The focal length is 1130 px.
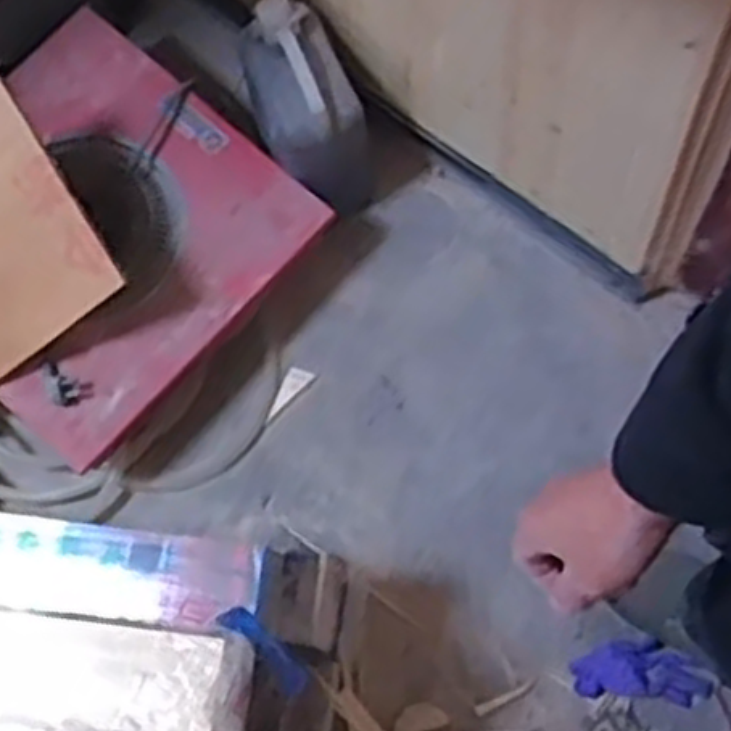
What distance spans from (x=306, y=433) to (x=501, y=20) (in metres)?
0.61

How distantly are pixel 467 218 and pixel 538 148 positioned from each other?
0.918ft

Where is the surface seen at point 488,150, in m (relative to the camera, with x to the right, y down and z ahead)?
(0.158, -0.275, 1.471)

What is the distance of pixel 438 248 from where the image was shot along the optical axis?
5.357 feet

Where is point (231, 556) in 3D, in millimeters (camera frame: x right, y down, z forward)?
(-135, 191, 1125)

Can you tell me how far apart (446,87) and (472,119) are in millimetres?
51

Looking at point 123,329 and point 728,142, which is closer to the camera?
point 728,142

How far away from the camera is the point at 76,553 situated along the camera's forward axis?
1.14 meters

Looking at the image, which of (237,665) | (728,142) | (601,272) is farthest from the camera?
(601,272)

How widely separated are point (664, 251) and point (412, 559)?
500 mm

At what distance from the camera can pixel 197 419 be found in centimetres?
157.6

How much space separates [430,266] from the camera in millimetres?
1625

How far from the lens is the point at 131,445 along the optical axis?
156.2cm

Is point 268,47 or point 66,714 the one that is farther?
point 268,47

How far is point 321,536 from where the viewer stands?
150.2 centimetres

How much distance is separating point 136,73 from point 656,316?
0.77 metres

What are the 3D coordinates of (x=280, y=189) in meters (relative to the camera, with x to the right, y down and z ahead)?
(-0.112, -0.232, 1.507)

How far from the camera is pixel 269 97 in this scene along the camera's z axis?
1.44m

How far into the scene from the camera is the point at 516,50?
4.051 feet

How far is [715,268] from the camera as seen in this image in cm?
147.5

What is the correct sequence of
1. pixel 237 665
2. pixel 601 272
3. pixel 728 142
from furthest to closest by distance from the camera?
pixel 601 272 → pixel 728 142 → pixel 237 665

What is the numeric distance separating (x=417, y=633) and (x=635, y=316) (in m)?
0.52

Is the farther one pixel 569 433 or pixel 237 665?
pixel 569 433
